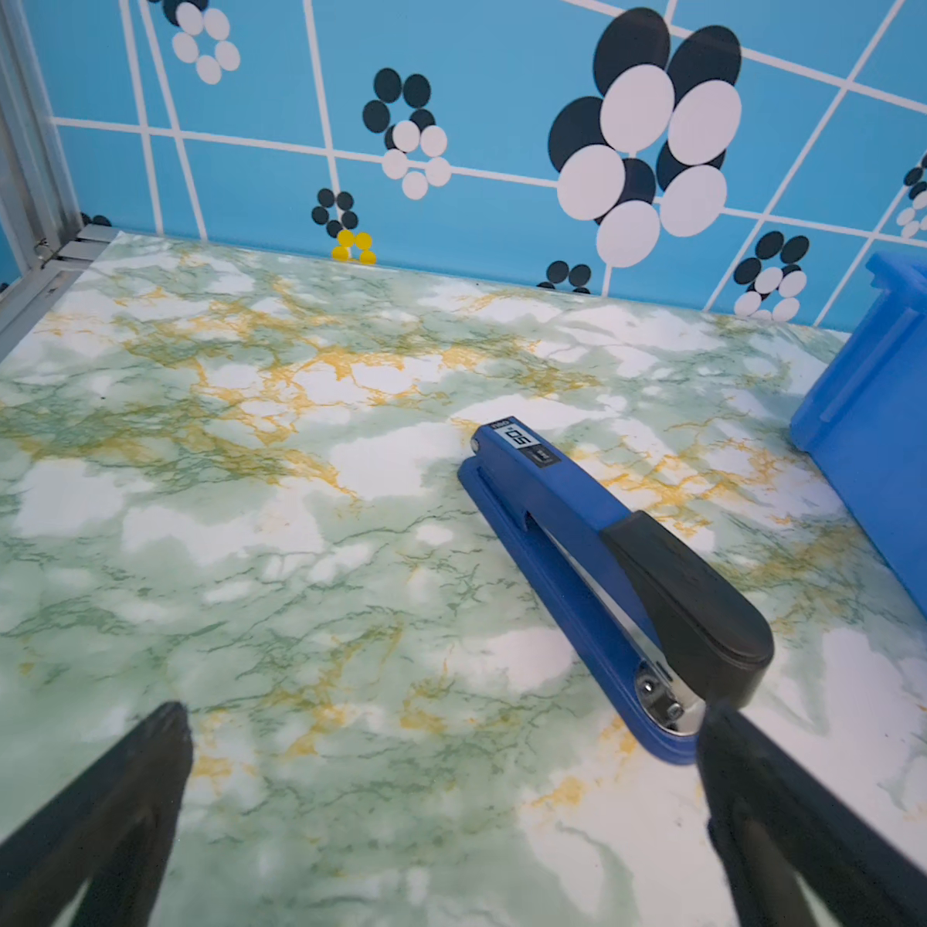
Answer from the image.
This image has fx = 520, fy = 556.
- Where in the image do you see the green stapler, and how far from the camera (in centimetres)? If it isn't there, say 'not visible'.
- not visible
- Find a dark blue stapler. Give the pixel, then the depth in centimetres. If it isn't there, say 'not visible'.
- column 614, row 562, 20 centimetres
